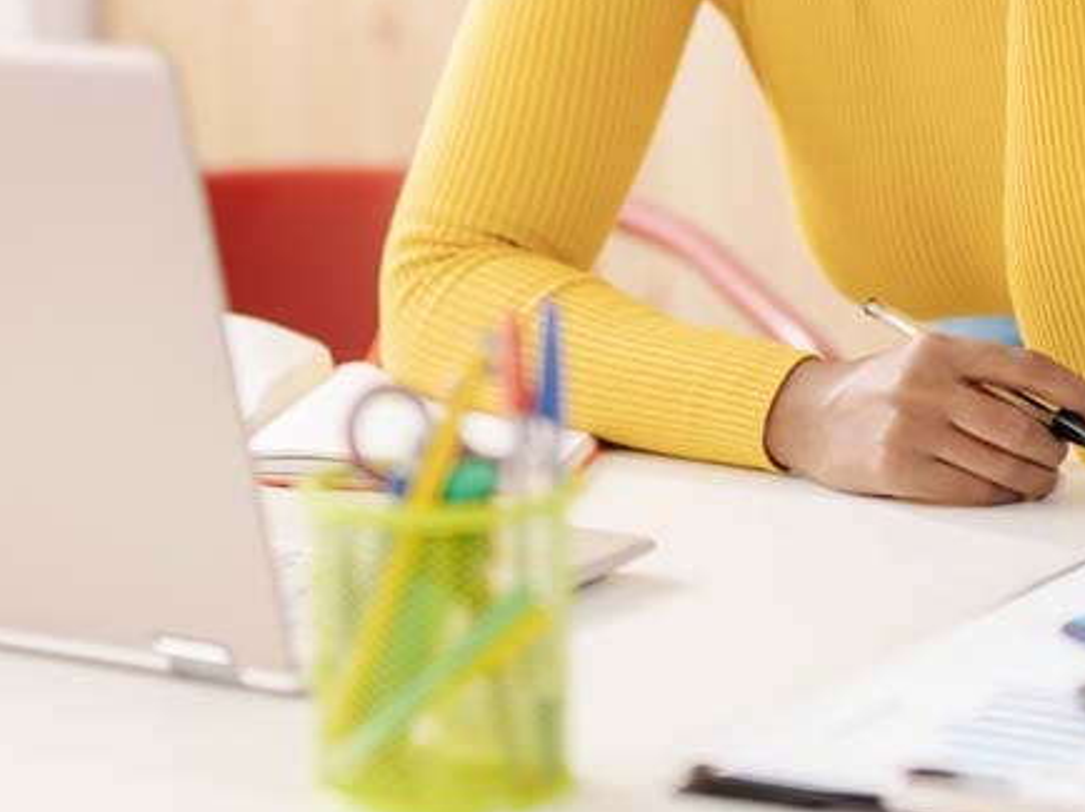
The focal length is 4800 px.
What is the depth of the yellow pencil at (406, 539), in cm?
157.8
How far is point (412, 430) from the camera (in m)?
1.96
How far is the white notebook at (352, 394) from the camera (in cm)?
208.7
